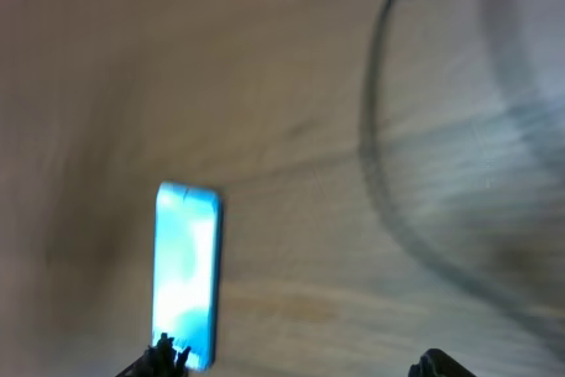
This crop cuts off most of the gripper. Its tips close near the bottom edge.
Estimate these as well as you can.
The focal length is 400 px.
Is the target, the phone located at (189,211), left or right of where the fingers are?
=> left
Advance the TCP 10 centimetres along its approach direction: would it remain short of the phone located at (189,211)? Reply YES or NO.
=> YES
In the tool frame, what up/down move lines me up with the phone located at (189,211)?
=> 6.8 centimetres down
